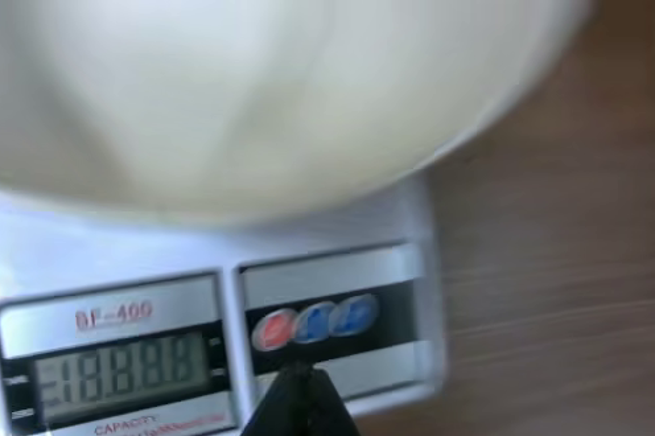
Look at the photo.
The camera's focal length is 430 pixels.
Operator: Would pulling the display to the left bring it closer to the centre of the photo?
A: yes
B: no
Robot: B
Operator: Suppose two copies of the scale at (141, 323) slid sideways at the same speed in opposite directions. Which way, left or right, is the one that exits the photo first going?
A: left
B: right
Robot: A
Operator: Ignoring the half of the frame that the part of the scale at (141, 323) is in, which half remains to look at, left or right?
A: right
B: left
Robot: A
